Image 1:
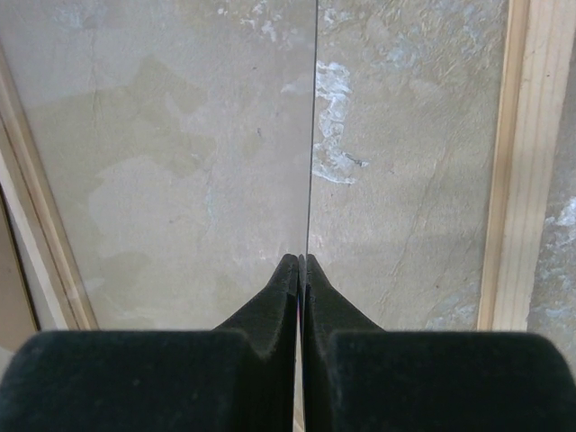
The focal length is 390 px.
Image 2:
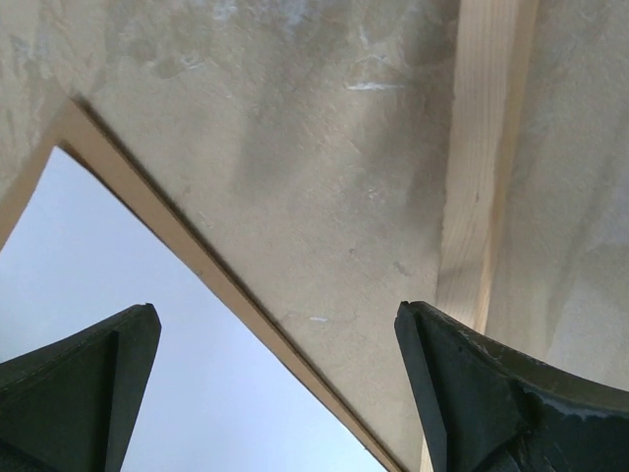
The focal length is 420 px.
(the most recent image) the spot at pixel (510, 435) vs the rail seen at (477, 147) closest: The spot at pixel (510, 435).
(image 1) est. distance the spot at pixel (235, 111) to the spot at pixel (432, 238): 12.2 cm.
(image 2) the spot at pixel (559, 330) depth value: 17.0 cm.
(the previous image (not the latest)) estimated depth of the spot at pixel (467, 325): 20.3 cm.
